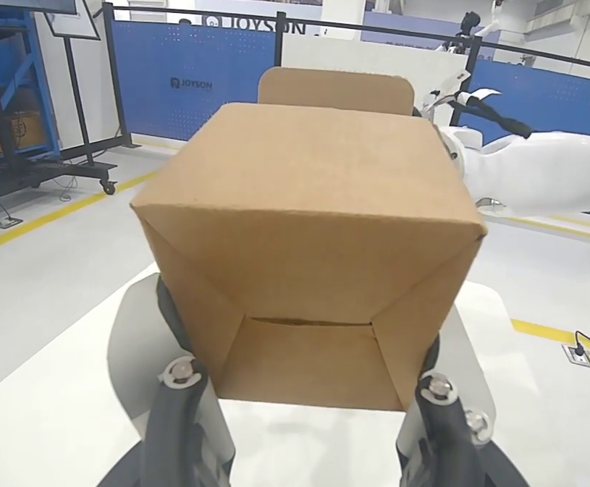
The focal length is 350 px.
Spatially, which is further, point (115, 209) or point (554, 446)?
point (115, 209)

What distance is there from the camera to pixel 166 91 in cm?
329.6

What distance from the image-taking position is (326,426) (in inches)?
12.96

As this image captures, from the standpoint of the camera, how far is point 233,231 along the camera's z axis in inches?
3.38

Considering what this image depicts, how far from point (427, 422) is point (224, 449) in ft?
0.184

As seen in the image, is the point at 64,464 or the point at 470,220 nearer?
the point at 470,220

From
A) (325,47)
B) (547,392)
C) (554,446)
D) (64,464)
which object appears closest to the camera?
(64,464)

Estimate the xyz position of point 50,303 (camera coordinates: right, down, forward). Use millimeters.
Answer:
(-988, 237, 1389)

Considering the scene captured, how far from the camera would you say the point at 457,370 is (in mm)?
91

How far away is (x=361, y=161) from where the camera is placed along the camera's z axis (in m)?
0.101

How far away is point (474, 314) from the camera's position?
55.1cm

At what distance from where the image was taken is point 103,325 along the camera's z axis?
1.407ft

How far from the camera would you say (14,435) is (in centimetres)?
28.7

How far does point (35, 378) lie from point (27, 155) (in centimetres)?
292.5

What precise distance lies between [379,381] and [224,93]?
3.361 metres

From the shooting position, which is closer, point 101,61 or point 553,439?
point 553,439

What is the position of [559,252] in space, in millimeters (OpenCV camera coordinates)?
(1857, 44, 2320)

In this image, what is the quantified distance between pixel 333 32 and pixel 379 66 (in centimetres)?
56.5

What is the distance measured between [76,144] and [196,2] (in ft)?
6.543

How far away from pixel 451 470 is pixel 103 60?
3941 millimetres

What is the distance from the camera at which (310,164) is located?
0.324 feet

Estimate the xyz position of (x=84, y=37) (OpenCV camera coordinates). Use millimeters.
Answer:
(-1445, -1409, 2576)

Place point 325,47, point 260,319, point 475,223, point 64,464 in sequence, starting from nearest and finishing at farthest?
1. point 475,223
2. point 260,319
3. point 64,464
4. point 325,47
